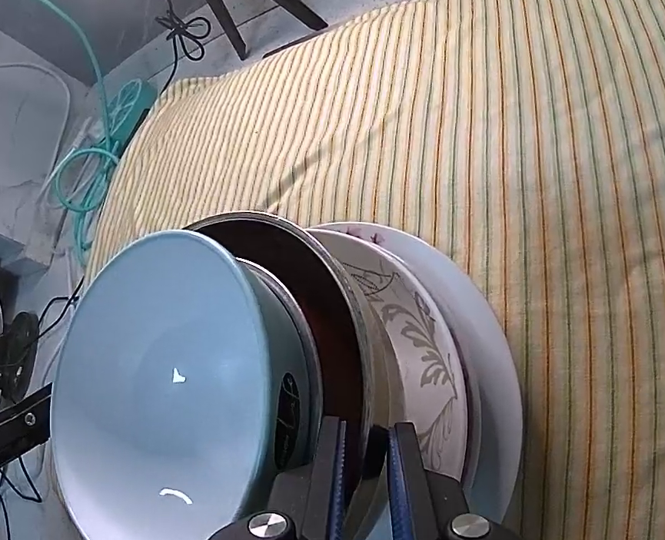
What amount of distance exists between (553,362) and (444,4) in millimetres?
259

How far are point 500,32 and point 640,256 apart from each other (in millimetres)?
168

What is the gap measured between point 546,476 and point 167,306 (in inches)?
6.20

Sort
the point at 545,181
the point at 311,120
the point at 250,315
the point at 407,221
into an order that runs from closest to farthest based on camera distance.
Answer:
1. the point at 250,315
2. the point at 545,181
3. the point at 407,221
4. the point at 311,120

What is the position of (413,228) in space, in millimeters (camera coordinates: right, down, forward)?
(42, -22, 243)

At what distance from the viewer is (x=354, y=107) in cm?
30.1

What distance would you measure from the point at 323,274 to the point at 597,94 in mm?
180

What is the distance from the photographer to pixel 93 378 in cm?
15.5

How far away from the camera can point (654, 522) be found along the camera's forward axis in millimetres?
132

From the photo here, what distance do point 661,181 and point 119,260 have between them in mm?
225

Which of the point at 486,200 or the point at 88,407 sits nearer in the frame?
the point at 88,407

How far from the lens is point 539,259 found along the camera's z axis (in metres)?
0.198

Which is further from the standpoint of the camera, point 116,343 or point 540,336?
point 540,336

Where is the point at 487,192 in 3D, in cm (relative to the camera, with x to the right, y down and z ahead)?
(7.5, -3.9, 22.2)

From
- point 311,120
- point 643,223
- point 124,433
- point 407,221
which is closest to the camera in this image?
point 124,433

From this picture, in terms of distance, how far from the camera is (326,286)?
5.58 inches

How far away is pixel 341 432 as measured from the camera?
0.106 m

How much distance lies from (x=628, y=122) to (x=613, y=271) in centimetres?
7.9

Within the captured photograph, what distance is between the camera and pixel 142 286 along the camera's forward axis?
15.3 centimetres

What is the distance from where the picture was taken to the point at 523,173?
8.46 inches

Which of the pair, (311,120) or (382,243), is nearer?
(382,243)

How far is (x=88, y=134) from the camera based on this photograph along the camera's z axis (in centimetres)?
55.1

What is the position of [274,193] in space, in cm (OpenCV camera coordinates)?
(-3.8, -5.0, 30.7)
